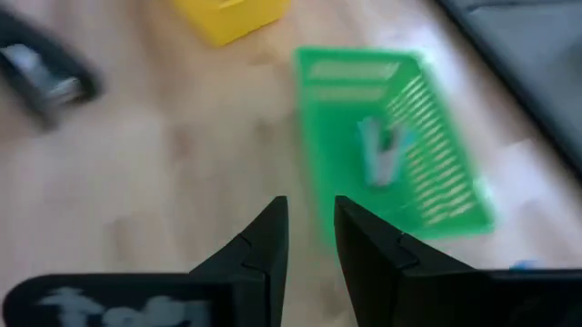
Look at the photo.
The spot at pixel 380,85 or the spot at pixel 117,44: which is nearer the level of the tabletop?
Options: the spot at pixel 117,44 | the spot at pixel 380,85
the spot at pixel 117,44

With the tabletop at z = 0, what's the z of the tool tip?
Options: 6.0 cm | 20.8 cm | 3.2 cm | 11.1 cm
11.1 cm

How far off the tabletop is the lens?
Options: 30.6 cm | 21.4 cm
21.4 cm

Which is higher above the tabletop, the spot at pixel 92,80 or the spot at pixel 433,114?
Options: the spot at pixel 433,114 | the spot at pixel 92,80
the spot at pixel 433,114

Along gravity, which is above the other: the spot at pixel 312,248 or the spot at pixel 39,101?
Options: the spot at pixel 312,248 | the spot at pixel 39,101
the spot at pixel 39,101

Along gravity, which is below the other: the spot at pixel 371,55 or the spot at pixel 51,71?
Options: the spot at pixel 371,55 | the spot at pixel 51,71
the spot at pixel 51,71

